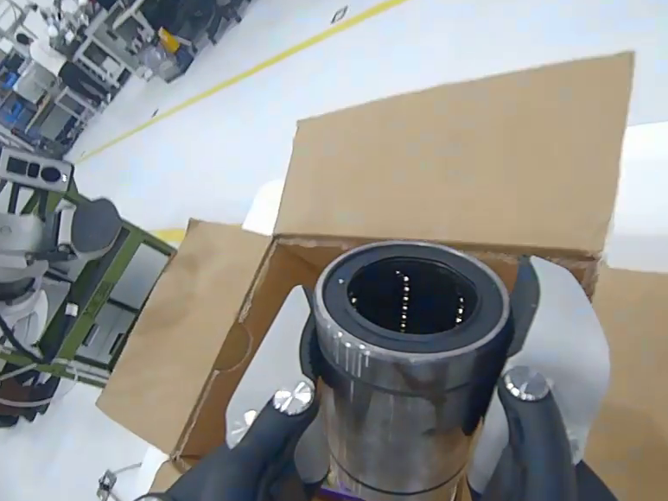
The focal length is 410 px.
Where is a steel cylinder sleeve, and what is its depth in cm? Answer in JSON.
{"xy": [446, 345], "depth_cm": 9.1}
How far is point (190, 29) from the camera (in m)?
4.012
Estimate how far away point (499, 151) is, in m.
0.267
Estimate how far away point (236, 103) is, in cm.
287.9
